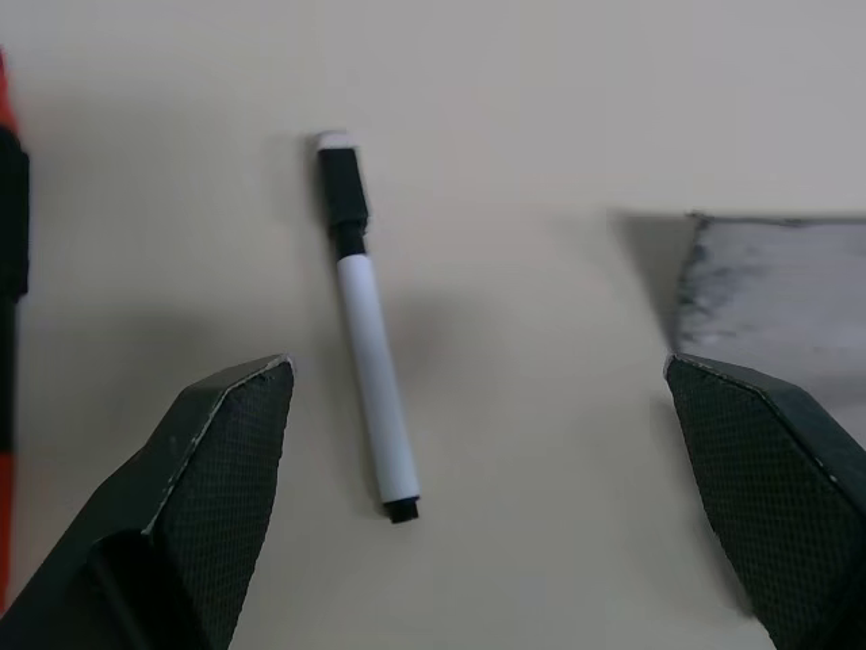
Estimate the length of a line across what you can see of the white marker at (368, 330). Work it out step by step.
Physical size ≈ 11.7 cm
Edge pixels: (332, 131), (404, 520)
Apparent size = √((404 - 332)² + (520 - 131)²) = 396 px
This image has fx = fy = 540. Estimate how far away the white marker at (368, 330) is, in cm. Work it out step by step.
Depth = focal length · physical size / apparent size = 540 · 11.7 / 396 = 16.0 cm
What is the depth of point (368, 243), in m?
0.16
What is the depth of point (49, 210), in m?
0.14
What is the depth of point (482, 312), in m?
0.16
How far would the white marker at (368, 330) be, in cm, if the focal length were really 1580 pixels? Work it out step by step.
Depth = focal length · physical size / apparent size = 1580 · 11.7 / 396 = 46.7 cm
